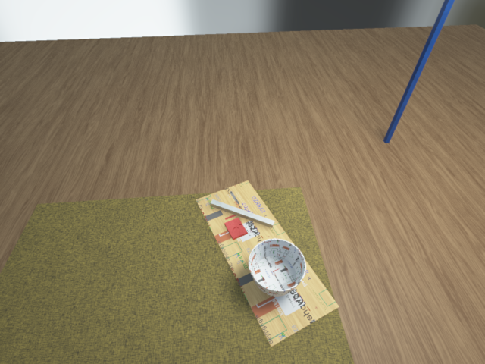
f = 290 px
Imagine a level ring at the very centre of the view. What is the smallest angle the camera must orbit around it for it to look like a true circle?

44 degrees

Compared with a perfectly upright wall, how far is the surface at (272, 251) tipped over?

14 degrees

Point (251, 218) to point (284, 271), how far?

231 millimetres

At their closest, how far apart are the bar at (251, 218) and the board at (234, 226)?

11 millimetres

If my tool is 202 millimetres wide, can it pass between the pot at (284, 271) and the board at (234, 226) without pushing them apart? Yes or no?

no

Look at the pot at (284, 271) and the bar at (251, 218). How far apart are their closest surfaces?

105 millimetres

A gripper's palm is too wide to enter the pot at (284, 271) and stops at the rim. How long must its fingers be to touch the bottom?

76 millimetres

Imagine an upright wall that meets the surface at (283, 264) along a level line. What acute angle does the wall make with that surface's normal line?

0 degrees

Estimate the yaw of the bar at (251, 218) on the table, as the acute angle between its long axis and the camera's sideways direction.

24 degrees

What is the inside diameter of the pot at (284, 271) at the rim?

167 millimetres

